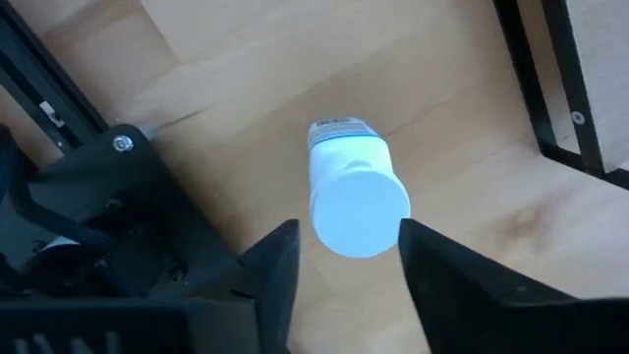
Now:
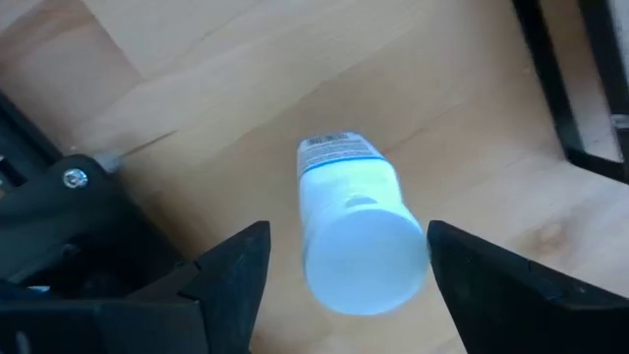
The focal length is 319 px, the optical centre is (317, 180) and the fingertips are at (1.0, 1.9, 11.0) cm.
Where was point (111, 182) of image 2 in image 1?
[151, 149]
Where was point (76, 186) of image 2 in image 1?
[123, 150]
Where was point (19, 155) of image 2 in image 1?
[76, 122]
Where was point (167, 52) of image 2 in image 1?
[201, 41]
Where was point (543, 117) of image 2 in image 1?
[522, 113]
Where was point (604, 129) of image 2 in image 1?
[571, 126]
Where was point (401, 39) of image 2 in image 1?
[399, 42]
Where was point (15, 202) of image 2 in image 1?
[72, 161]
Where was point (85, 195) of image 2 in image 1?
[129, 158]
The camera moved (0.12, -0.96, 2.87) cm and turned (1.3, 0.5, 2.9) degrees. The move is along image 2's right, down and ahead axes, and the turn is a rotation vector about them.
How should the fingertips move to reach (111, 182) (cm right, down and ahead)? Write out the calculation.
Match in image 1: (151, 149)
Lens distortion: small
Without the rotation = (151, 149) rotated by (-1.3, -0.5, -2.9) degrees = (147, 165)
Shift in x = 147 − 111 = 36 px
Pixels from centre = 147 − 317 = -170 px
Depth = (focal length × move right − pixels from centre × move ahead) / shift = (319 × 0.12 − (-170) × 2.87) / 36 = (38.28 − (-487.9)) / 36 = 526.18 / 36 = 14.6 cm
Right of the camera = (x − centre x) × depth / focal length = (111 − 317) × 14.6 / 319 = -9.4 cm
Down from the camera = (y − centre y) × depth / focal length = (182 − 180) × 14.6 / 319 = 0.1 cm
From the fingertips = (right, down, depth) − fingertips = (-9.4, 0.1, 14.6) − (1.0, 1.9, 11.0) = (-10.4, -1.8, 3.6) cm
Would closing now pinch that exact spot? no
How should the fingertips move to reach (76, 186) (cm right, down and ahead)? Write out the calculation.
Match in image 1: (123, 150)
Lens distortion: small
Without the rotation = (123, 150) rotated by (-1.3, -0.5, -2.9) degrees = (118, 167)
Shift in x = 118 − 76 = 42 px
Pixels from centre = 118 − 317 = -199 px
Depth = (focal length × move right − pixels from centre × move ahead) / shift = (319 × 0.12 − (-199) × 2.87) / 42 = (38.28 − (-571.13)) / 42 = 609.41 / 42 = 14.5 cm
Right of the camera = (x − centre x) × depth / focal length = (76 − 317) × 14.5 / 319 = -11.0 cm
Down from the camera = (y − centre y) × depth / focal length = (186 − 180) × 14.5 / 319 = 0.3 cm
From the fingertips = (right, down, depth) − fingertips = (-11.0, 0.3, 14.5) − (1.0, 1.9, 11.0) = (-12.0, -1.6, 3.5) cm
Would closing now pinch that exact spot? no
